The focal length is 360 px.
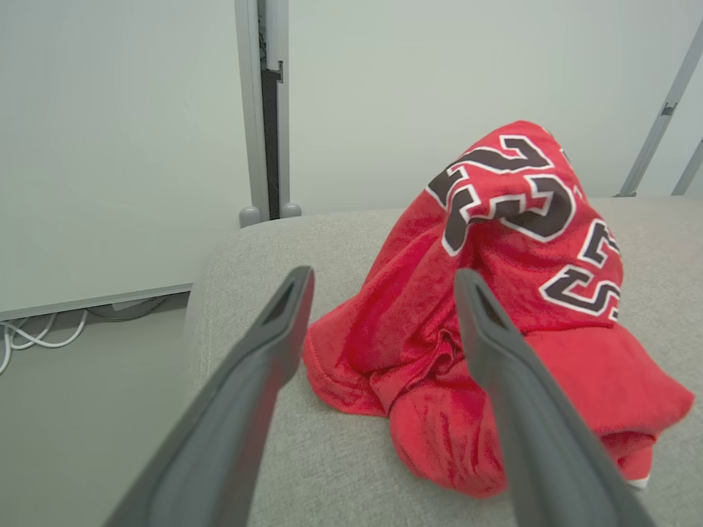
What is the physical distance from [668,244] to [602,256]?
0.396 m

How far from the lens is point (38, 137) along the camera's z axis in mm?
547

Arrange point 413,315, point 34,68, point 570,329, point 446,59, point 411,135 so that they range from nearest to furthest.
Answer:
point 570,329 → point 413,315 → point 34,68 → point 446,59 → point 411,135

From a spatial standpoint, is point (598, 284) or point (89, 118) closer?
point (598, 284)

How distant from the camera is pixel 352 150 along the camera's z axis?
0.716 meters

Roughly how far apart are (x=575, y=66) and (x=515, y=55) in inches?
7.15

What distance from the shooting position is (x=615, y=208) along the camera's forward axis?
554mm

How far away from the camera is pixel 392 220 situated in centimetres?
45.7

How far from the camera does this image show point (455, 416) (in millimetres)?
172

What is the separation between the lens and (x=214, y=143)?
63.3 centimetres

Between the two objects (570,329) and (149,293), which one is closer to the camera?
(570,329)

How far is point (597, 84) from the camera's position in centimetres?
79.9

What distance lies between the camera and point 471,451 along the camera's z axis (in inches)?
6.11

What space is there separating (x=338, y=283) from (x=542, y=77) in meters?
0.736

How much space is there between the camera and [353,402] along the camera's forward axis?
0.230 meters

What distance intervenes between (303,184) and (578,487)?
0.718 m

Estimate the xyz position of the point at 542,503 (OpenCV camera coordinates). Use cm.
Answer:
(2.9, 3.7, 5.1)

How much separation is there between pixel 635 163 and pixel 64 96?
1.395 m

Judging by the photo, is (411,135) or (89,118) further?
(411,135)

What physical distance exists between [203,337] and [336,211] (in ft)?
1.682

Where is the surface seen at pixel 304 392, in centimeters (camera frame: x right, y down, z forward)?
(-3.1, 8.7, 24.7)

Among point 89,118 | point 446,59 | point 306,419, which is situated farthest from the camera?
point 446,59

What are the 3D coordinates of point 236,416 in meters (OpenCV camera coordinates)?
(-0.021, 0.029, 0.069)
